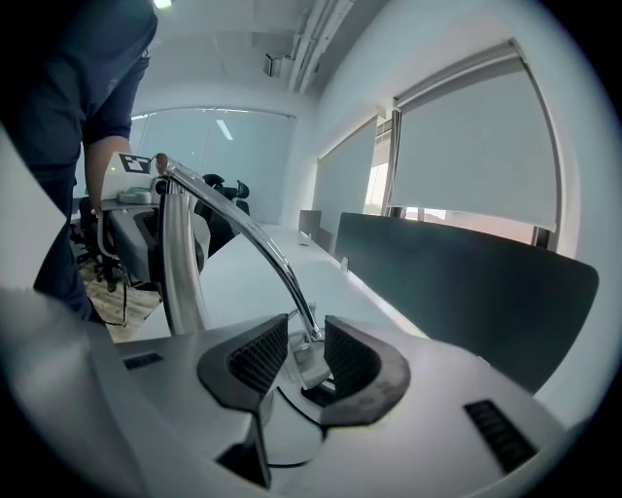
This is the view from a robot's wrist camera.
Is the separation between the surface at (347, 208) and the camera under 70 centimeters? no
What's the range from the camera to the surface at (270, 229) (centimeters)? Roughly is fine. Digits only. 159
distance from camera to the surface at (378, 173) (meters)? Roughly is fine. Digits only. 0.83
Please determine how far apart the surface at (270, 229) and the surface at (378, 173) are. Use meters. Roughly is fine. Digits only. 1.19
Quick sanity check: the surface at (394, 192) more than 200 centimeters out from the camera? no
